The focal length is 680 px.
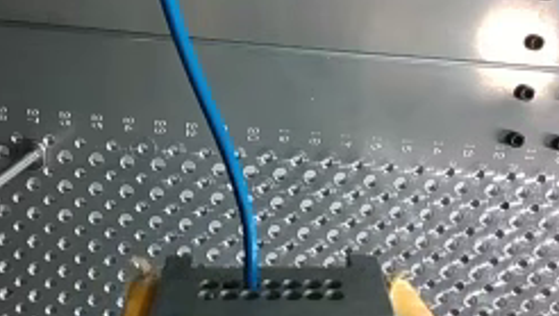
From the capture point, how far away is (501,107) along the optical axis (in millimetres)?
442

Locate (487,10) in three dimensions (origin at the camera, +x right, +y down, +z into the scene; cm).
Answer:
(12.6, -8.9, 42.7)

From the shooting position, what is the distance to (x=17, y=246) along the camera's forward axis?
453mm

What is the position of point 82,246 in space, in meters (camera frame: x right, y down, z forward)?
(-0.132, 0.060, 0.454)

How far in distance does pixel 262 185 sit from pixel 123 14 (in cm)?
13.7

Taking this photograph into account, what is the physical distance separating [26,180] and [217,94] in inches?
5.41

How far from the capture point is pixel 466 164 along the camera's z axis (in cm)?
45.0

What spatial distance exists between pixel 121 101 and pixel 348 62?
0.474 feet

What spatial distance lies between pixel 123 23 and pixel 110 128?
0.066 meters

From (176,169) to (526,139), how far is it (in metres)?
0.227

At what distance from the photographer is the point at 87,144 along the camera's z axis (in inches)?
17.25

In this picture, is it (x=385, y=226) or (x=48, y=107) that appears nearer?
(x=48, y=107)

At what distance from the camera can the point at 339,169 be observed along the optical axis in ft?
1.471

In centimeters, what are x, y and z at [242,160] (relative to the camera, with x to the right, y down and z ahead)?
(-2.4, 0.2, 44.5)

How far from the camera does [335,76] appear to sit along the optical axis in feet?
1.422

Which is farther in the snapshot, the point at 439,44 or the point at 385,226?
the point at 385,226

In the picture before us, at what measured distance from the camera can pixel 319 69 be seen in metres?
0.432

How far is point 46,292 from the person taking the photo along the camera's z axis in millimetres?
461

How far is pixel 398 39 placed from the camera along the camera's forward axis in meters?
0.430

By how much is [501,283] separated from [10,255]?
13.21 inches
